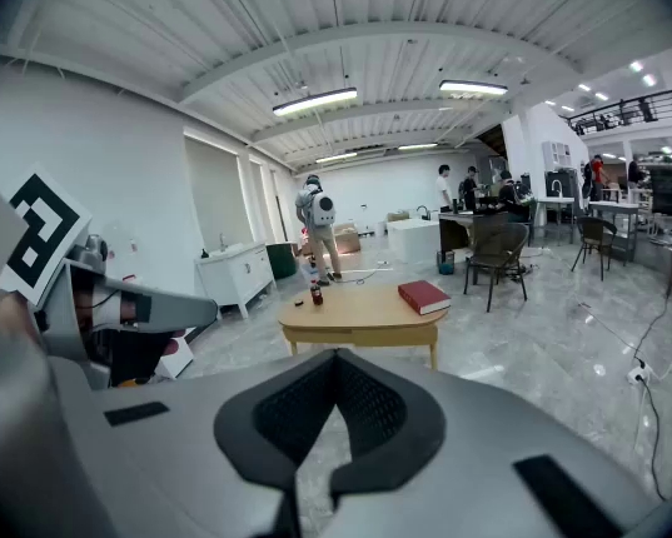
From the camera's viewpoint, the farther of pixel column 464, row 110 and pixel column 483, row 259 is pixel column 464, row 110.
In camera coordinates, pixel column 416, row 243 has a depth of 2.84 m.
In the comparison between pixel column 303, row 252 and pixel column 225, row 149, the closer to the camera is pixel column 225, row 149.
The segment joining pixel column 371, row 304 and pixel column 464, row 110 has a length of 5.07 m.
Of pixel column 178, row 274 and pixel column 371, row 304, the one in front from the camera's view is pixel column 371, row 304.
